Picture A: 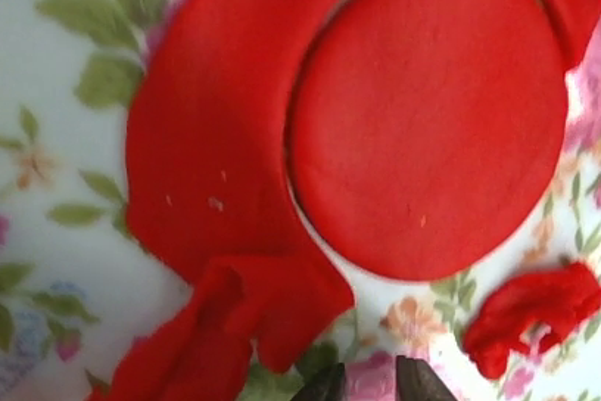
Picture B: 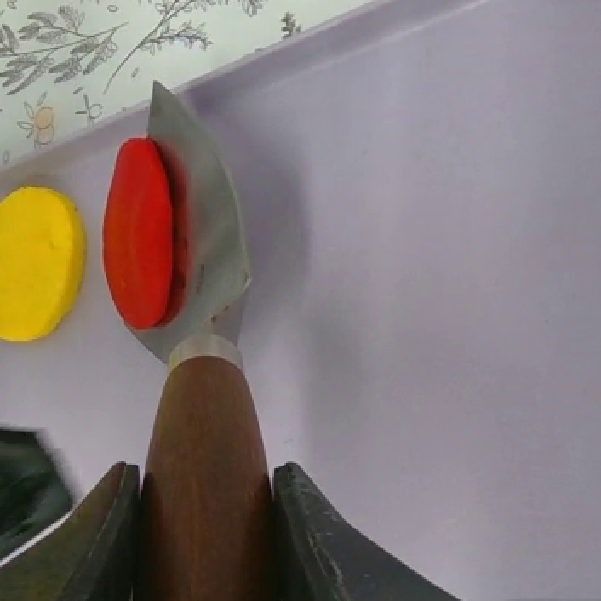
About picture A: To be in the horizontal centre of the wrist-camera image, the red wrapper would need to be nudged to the left.
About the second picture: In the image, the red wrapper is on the left.
